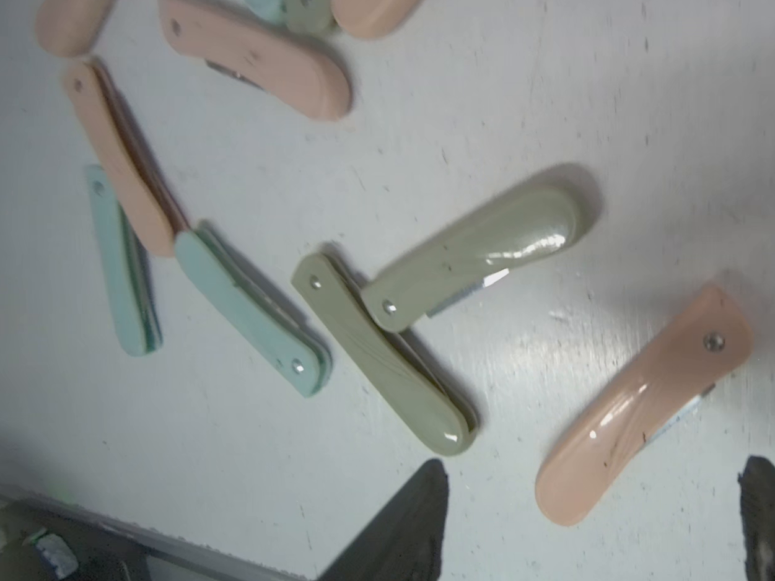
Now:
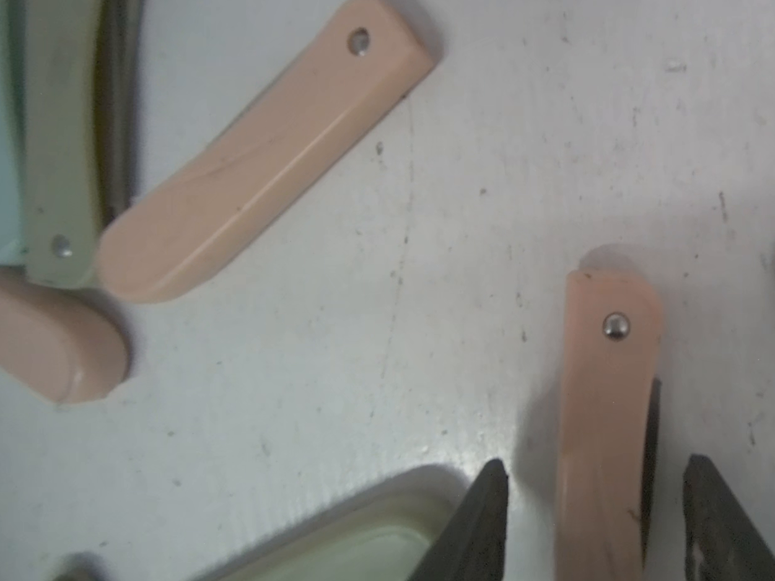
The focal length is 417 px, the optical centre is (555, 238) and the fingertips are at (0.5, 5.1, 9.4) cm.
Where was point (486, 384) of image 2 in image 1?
[613, 91]
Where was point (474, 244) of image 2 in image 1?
out of view
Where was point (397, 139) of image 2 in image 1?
out of view
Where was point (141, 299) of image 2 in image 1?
[361, 34]
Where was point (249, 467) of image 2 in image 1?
[434, 174]
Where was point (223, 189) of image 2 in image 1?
out of view
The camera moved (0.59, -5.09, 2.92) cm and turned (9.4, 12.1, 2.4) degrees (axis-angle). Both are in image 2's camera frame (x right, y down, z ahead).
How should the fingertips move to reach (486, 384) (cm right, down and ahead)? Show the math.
In image 1: (613, 91)
Lens distortion: small, but non-square pixels can throw off triangulation
Depth by eye ≈ 9.9 cm
Right of the camera ≈ -1.7 cm
Down from the camera ≈ 3.2 cm
From the fingertips = (right, down, depth) − fingertips = (-1.7, 3.2, 9.9) − (0.5, 5.1, 9.4) = (-2.2, -1.9, 0.5) cm
Between the fingers? maybe
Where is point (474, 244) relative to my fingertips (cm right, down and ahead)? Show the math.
In image 1: out of view, so can't triangulate
Depth by eye ≈ 10.1 cm
Right of the camera = (x − centre x) × depth / focal length = (474 − 555) × 10.1 / 417 = -2.0 cm
Down from the camera = (y − centre y) × depth / focal length = (244 − 238) × 10.1 / 417 = 0.1 cm
From the fingertips = (right, down, depth) − fingertips = (-2.0, 0.1, 10.1) − (0.5, 5.1, 9.4) = (-2.5, -5.0, 0.7) cm
Between the fingers? no
